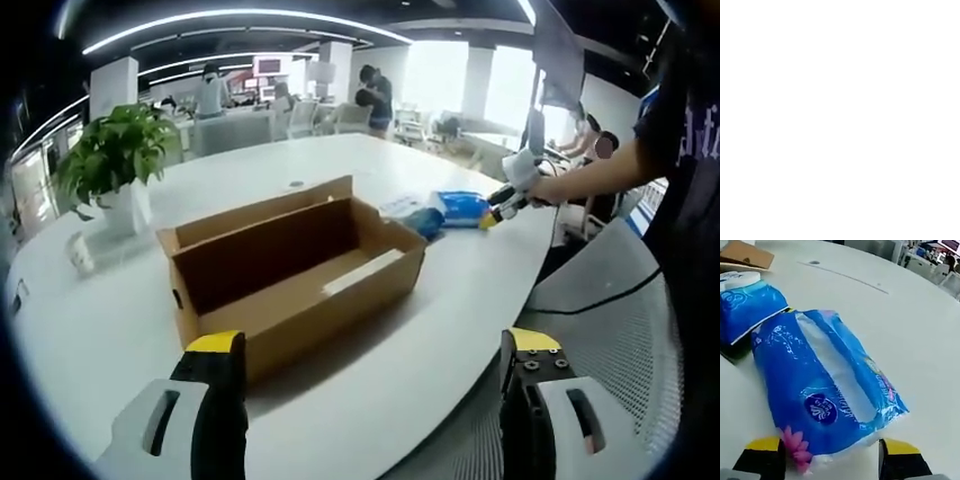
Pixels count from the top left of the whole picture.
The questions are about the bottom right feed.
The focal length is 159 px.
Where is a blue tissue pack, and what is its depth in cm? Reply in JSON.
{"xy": [825, 386], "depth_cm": 9.1}
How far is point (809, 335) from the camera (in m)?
0.12
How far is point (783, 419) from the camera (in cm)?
9.0
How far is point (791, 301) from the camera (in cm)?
24.9
